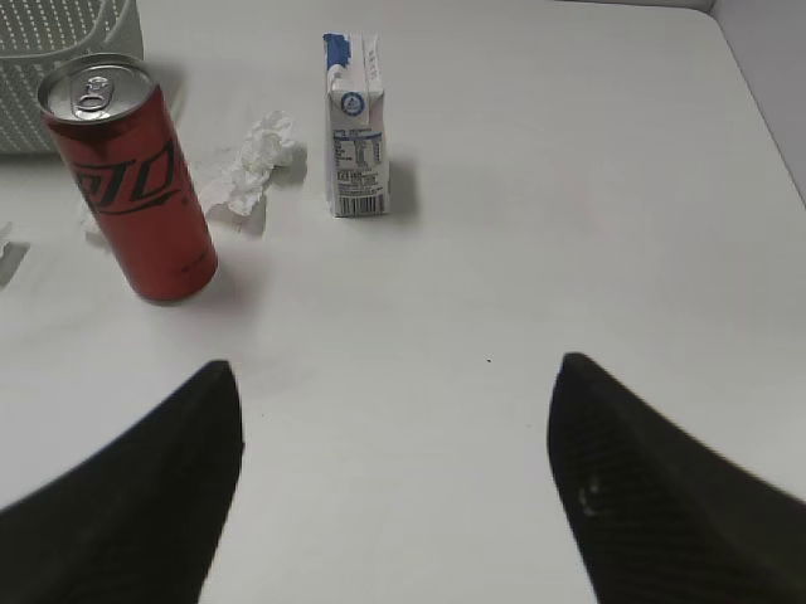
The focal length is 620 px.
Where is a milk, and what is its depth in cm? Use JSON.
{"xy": [357, 162], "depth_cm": 39.3}
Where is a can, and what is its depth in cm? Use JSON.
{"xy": [102, 103], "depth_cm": 28.3}
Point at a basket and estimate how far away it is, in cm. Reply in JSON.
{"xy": [43, 32], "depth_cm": 53.1}
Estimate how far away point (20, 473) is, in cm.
31.4
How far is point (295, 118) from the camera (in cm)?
49.8
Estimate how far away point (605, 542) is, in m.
0.098
